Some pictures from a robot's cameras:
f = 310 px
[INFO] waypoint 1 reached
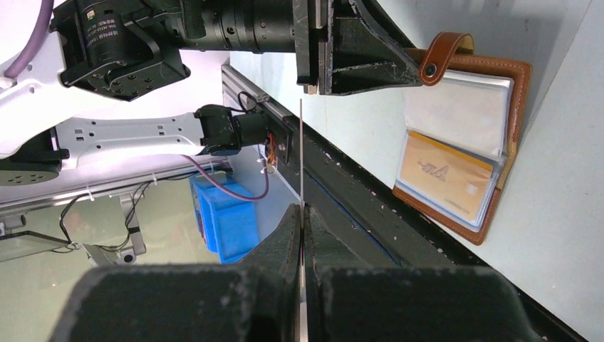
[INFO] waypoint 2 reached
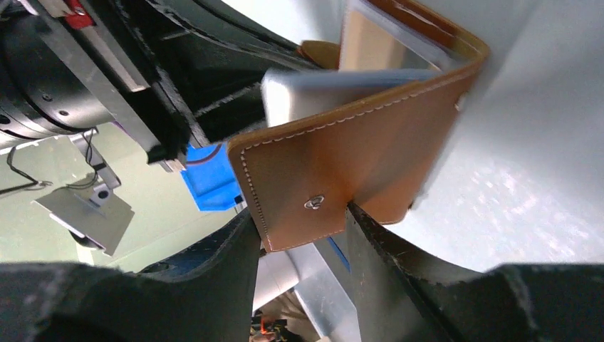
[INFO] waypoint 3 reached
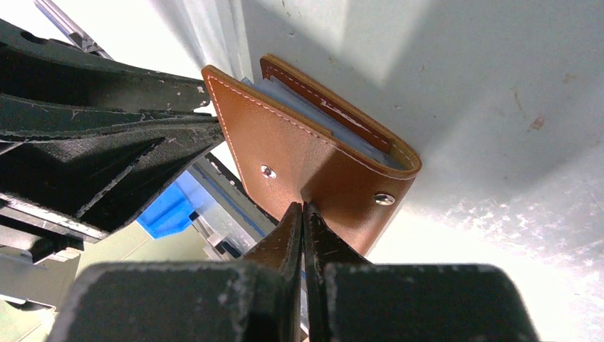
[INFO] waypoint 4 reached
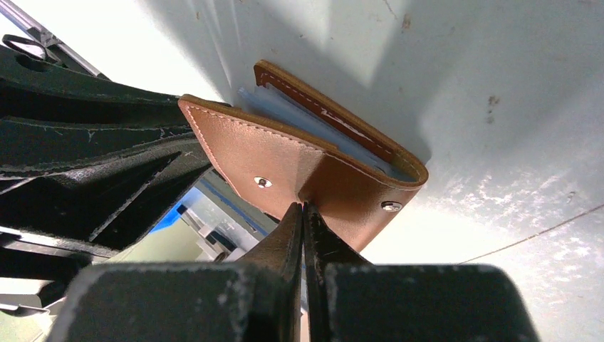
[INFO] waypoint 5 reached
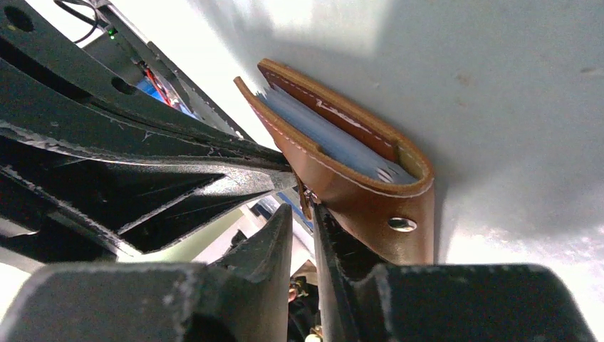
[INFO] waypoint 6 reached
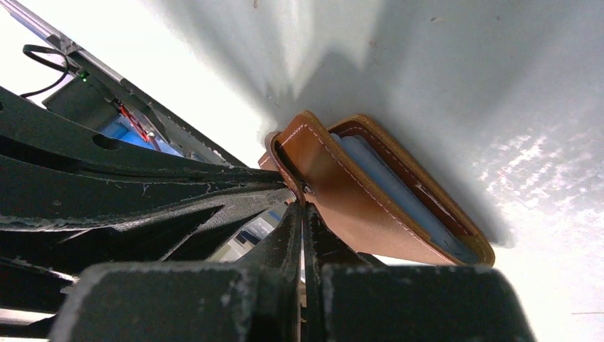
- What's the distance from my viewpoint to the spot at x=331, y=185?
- Looks like 12.0 cm.
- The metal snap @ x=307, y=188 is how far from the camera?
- Maybe 13.8 cm.
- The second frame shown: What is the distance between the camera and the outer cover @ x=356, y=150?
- It's 10.6 cm away.
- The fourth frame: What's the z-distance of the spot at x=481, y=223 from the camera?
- Estimated at 9.6 cm.
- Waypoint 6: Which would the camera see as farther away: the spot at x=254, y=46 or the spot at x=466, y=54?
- The spot at x=254, y=46.
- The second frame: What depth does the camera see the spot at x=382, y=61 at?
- That's 13.2 cm.
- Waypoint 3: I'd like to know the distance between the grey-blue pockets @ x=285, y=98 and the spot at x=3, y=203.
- About 10.8 cm.
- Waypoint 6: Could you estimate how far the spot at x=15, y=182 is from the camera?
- About 8.1 cm from the camera.
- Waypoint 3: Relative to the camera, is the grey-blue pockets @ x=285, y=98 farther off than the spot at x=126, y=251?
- Nope.
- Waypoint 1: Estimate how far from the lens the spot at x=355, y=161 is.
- It's roughly 40.5 cm from the lens.
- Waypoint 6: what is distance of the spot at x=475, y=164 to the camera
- I'd say 8.3 cm.
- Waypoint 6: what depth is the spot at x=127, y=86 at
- 31.9 cm or so.
